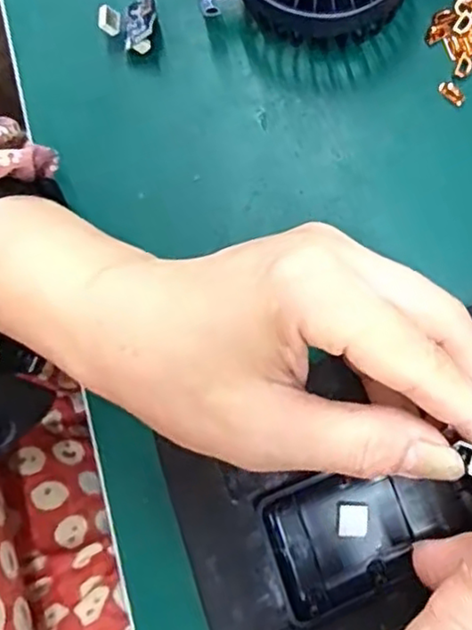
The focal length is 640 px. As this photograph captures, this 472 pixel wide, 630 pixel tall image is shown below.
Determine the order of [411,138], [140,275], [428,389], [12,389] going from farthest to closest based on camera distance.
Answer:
1. [411,138]
2. [12,389]
3. [140,275]
4. [428,389]

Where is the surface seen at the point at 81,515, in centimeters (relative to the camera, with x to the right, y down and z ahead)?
(-6.7, 8.8, 33.6)

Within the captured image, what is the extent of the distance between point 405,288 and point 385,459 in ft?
0.165

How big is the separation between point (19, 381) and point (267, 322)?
0.117 metres

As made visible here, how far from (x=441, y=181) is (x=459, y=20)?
87mm

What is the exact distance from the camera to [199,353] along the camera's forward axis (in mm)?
189

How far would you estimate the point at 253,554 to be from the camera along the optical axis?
0.854 feet

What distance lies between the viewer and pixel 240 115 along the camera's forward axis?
0.306 meters

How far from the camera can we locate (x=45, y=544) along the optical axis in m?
0.322

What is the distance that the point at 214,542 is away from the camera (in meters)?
0.263

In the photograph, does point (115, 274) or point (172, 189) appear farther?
point (172, 189)

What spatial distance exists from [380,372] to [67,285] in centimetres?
10.8

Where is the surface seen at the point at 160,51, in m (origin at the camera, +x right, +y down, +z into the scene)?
(-0.037, -0.135, 0.317)

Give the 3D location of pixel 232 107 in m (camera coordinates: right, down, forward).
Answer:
(-0.001, -0.104, 0.308)

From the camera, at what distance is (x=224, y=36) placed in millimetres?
313

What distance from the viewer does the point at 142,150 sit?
0.314 meters

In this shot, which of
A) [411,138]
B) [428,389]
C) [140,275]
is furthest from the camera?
[411,138]

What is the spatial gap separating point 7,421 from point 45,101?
0.162 metres

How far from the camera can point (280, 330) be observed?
0.180m

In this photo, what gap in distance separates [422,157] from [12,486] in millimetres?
241

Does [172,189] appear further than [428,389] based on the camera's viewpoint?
Yes

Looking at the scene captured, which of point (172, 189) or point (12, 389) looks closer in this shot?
point (12, 389)

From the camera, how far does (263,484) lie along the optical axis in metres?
0.252
